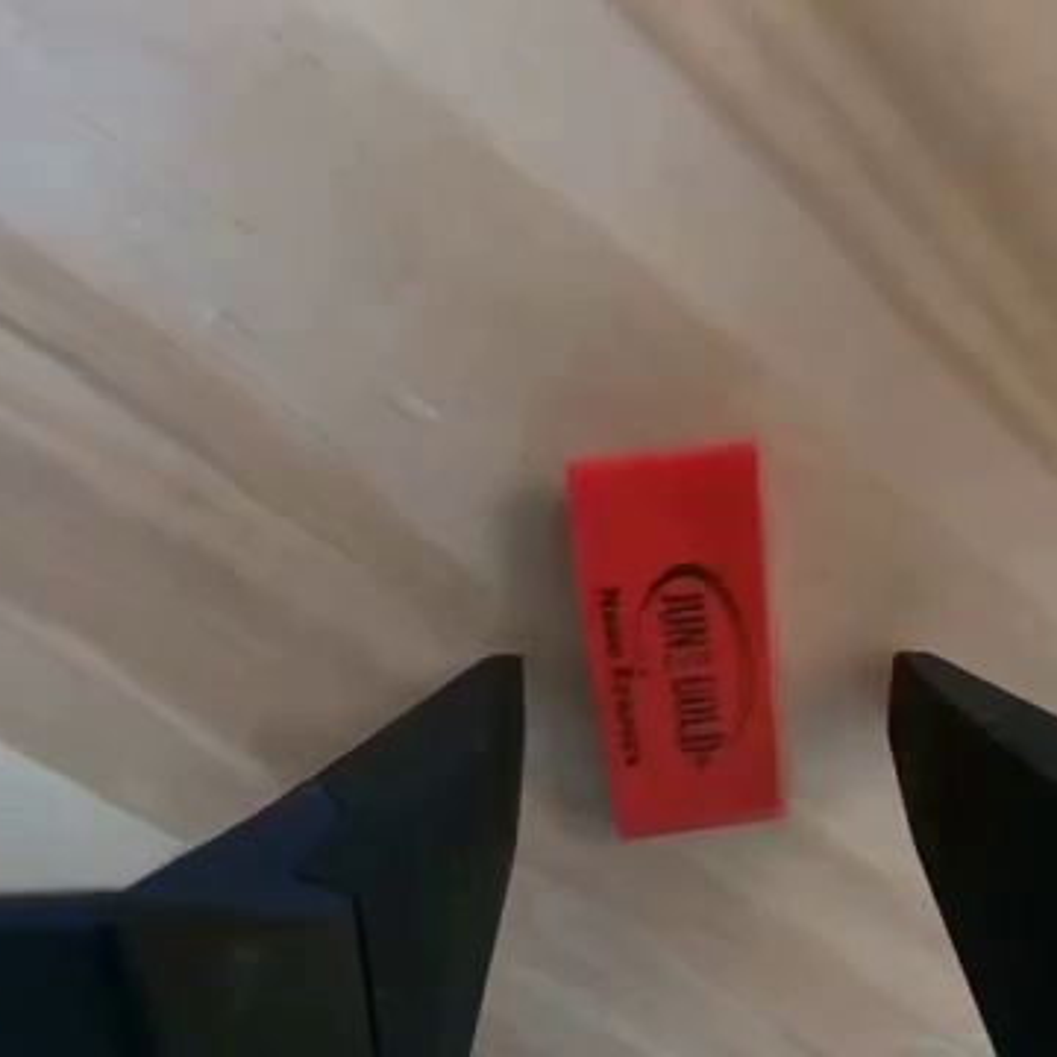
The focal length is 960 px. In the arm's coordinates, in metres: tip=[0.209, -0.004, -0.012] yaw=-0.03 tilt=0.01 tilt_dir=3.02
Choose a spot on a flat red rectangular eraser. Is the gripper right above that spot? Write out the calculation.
Flat red rectangular eraser: at (670, 638)
Going straight down, the gripper lands at: (719, 694)
Error right in the picture ≈ -0.006 m
Error up in the picture ≈ 0.010 m
Picture right, in the arm's axes = (cos(yaw), sin(yaw)) = (cos(-0.03), sin(-0.03)) = (1.000, -0.030)
Picture up, in the arm's axes = (-sin(yaw), cos(yaw)) = (0.030, 1.000)
Move = error right × picture right + error up × picture up = -0.006 × (1.000, -0.030) + 0.010 × (0.030, 1.000) = (-0.006, 0.010) m
Goal = tip + move = (0.209, -0.004) + (-0.006, 0.010) = (0.203, 0.006) m
Length of the move = √((-0.006)² + 0.010²) = 0.012 m
Lined up (within 0.02 m)? 0.012 < 0.02, so yes
